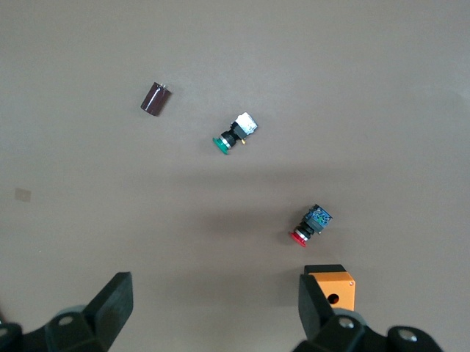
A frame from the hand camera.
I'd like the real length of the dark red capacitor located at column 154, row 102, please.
About 0.053 m.

